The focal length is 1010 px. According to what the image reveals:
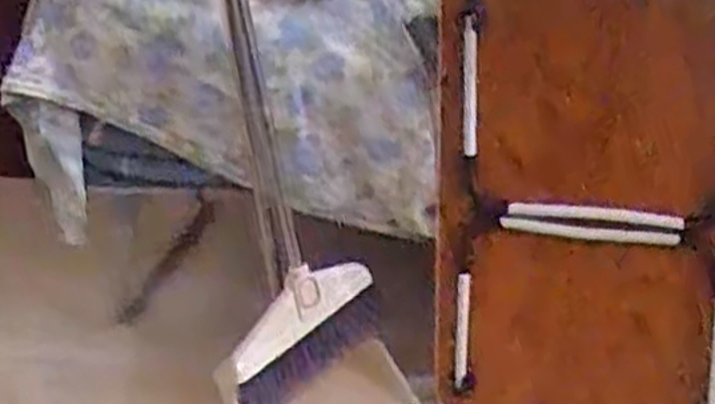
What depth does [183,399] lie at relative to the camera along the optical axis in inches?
62.59

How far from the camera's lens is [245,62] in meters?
1.411

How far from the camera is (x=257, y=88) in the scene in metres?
1.452

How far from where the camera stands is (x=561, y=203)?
58.46 inches

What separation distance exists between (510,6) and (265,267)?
0.560 m

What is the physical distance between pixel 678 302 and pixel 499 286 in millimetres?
264

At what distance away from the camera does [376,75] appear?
56.38 inches

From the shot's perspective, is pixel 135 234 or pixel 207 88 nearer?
pixel 207 88

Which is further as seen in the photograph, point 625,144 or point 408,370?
point 408,370

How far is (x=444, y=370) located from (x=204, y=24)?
2.132ft

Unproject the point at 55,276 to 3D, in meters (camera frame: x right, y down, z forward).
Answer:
(-0.491, 0.122, 1.673)

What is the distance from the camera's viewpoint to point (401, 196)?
1.538 meters

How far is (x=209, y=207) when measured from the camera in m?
1.593

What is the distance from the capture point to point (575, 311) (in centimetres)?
150.9

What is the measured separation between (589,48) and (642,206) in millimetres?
244

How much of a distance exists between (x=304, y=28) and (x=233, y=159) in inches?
8.79

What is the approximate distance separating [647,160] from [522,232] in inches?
8.29

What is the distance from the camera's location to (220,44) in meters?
1.415

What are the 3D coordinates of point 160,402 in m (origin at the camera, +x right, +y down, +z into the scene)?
(-0.309, 0.314, 1.603)

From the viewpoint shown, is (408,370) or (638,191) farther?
(408,370)

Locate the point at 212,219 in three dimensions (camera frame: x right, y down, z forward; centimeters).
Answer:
(-22.8, 2.7, 160.5)
